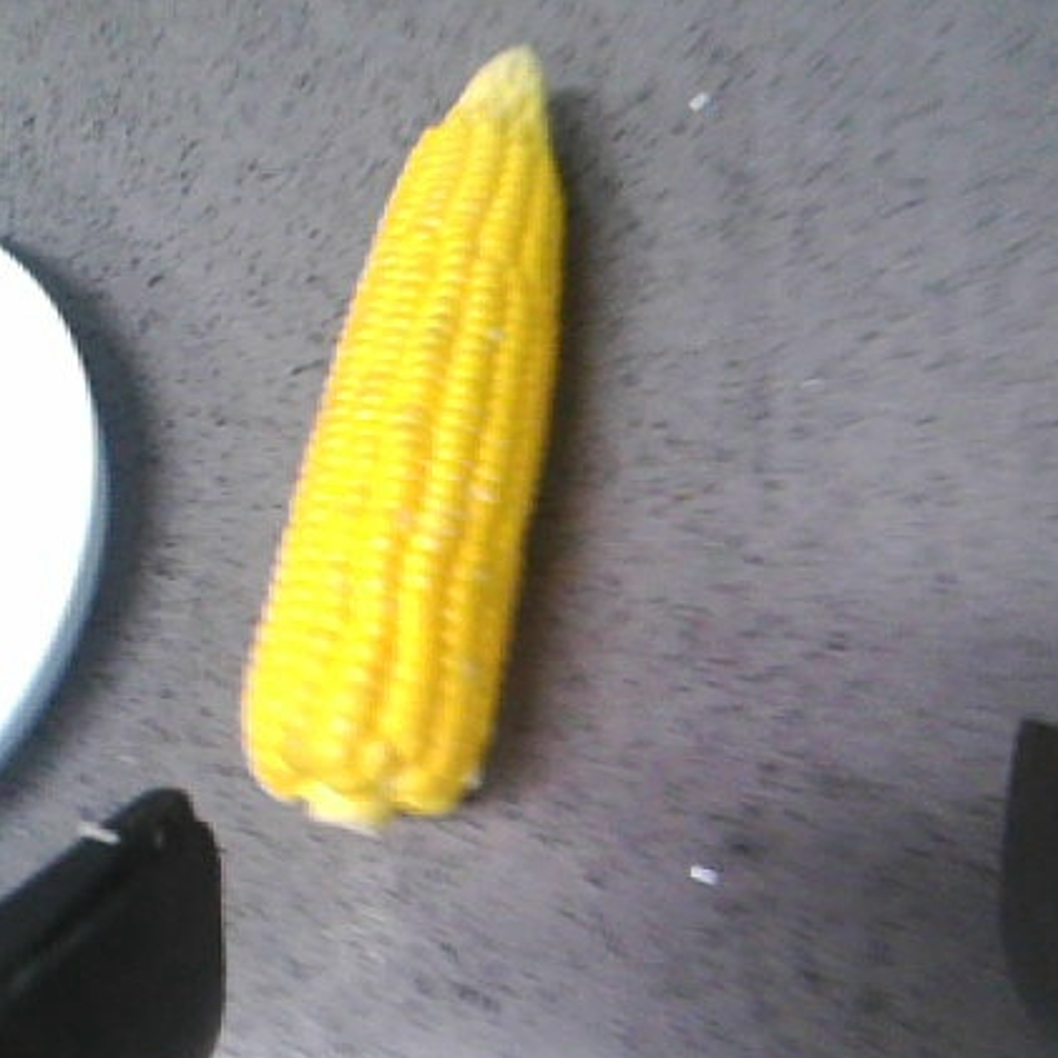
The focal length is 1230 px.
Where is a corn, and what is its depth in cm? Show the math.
Pixel: (388, 616)
Opposite edges: (320, 410), (538, 460)
Size in the image = sqrt((538 - 320)^2 + (460 - 410)^2) = 224 px
True size ≈ 4.6 cm
Distance = focal length * true size / size in the image = 1230 * 4.6 / 224 = 25.3 cm
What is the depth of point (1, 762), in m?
0.273
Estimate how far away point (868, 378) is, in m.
0.283
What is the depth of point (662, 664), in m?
0.268
